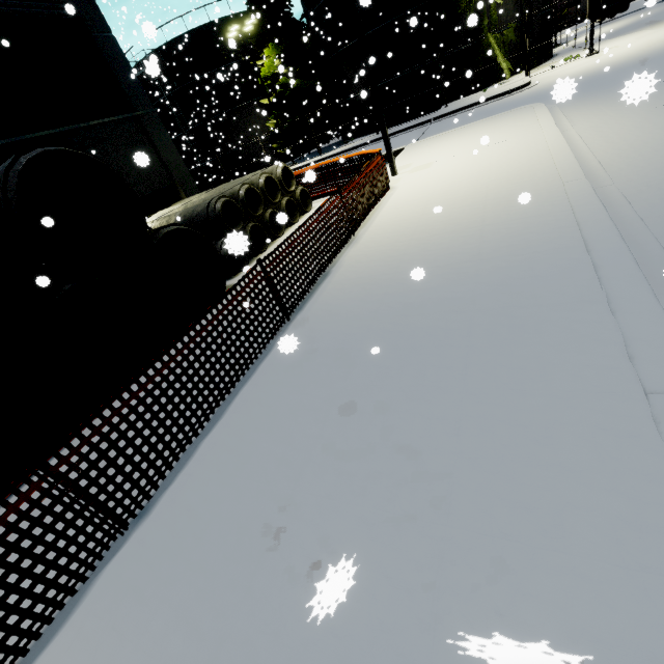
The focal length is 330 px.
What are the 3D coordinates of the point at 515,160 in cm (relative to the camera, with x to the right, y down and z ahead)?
(442, -415, 802)

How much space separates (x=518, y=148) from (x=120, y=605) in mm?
11296

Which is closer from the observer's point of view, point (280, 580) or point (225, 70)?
point (280, 580)

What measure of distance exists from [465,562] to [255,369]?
328cm

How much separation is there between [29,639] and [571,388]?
15.2ft

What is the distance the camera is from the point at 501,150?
358 inches

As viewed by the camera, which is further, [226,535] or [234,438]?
[234,438]

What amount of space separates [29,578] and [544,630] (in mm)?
3459

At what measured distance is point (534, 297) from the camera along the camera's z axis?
3734mm

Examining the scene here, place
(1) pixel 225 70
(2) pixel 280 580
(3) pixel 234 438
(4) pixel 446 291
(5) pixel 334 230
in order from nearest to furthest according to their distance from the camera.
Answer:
(2) pixel 280 580, (3) pixel 234 438, (4) pixel 446 291, (5) pixel 334 230, (1) pixel 225 70

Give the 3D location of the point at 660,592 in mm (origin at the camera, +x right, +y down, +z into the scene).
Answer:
(1621, 1288, 1639)

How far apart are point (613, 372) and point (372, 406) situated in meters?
1.99

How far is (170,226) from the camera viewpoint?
6883 mm

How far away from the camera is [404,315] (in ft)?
14.3

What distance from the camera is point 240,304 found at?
175 inches

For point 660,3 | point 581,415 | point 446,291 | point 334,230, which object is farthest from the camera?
point 660,3

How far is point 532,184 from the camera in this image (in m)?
6.44

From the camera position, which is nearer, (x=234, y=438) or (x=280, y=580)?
(x=280, y=580)

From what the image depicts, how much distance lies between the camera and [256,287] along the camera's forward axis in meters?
4.74

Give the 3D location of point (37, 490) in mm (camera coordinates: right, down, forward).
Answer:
(-2288, 1230, 2582)

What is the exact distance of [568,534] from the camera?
1946 mm

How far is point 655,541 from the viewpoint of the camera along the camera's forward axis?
70.6 inches

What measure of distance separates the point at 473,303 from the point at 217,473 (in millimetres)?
3446
